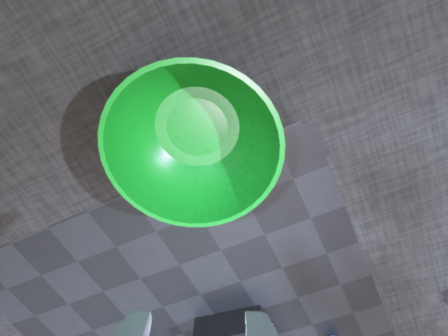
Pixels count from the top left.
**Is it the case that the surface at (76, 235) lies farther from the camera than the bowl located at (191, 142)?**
yes

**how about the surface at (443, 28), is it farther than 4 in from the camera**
yes

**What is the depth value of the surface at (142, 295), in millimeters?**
318

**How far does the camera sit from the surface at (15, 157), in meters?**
0.256

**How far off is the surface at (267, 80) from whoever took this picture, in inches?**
8.9

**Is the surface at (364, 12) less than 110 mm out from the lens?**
no

